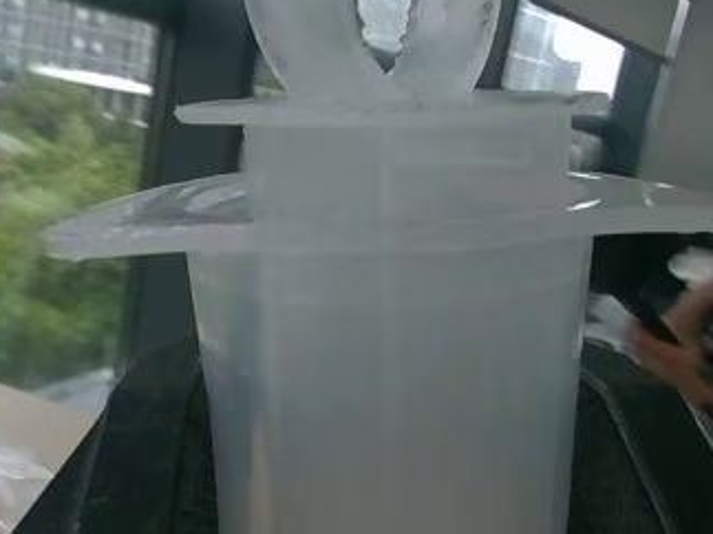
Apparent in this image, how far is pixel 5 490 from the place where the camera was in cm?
47.1

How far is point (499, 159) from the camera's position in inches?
2.78

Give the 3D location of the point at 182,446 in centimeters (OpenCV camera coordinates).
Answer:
(-1.5, 1.5, 7.3)

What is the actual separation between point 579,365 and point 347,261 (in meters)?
0.025

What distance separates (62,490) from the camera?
70 mm

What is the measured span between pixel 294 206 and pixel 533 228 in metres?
0.019

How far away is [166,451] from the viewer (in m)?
0.072

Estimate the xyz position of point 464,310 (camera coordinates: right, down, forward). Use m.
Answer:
(0.009, 0.004, 0.071)

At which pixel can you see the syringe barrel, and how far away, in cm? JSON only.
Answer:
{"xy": [389, 440], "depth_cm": 7.3}

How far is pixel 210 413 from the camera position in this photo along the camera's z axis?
8.2 centimetres

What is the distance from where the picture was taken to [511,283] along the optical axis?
72 millimetres

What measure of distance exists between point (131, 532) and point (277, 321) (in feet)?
0.068

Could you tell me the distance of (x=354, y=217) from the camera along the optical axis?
0.228 feet

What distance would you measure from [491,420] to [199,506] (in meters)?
0.026

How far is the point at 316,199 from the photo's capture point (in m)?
0.070
